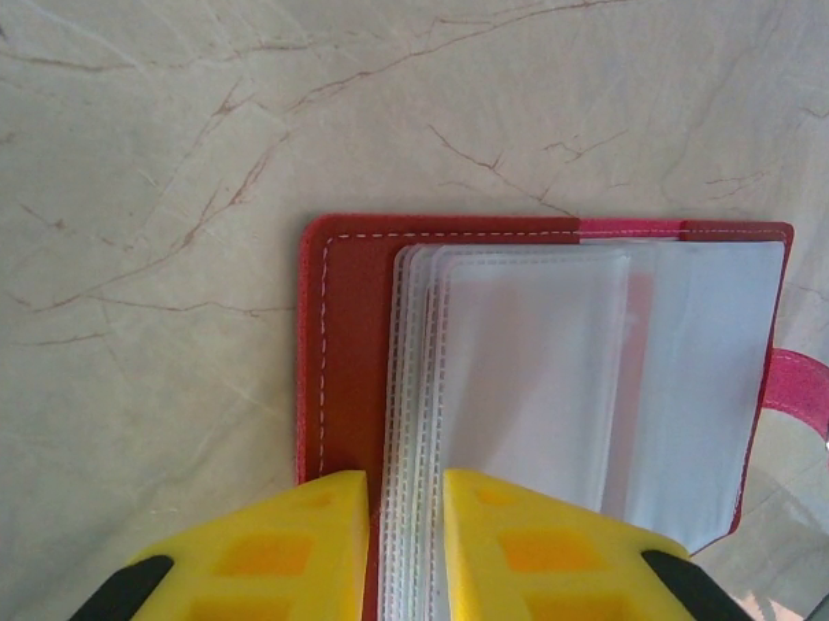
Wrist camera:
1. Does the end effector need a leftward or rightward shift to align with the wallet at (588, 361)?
right
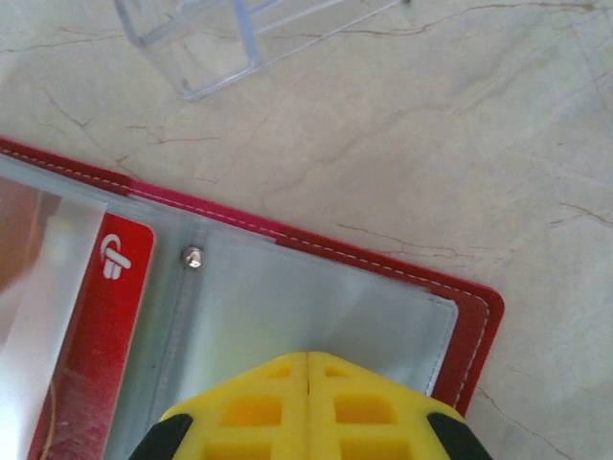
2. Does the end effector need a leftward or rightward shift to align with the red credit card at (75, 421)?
left
